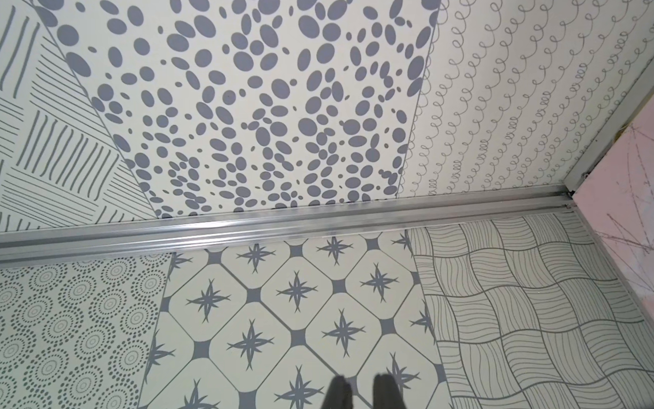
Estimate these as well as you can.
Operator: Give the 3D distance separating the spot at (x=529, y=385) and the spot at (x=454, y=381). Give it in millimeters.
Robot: About 88 millimeters apart.
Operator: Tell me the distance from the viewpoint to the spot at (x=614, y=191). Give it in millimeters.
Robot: It's about 400 millimeters away.
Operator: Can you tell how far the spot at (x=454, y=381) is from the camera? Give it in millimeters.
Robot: About 381 millimeters.
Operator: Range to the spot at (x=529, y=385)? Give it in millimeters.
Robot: Roughly 374 millimeters from the viewpoint.
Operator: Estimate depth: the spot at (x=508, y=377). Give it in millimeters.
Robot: It's roughly 381 millimeters from the lens.
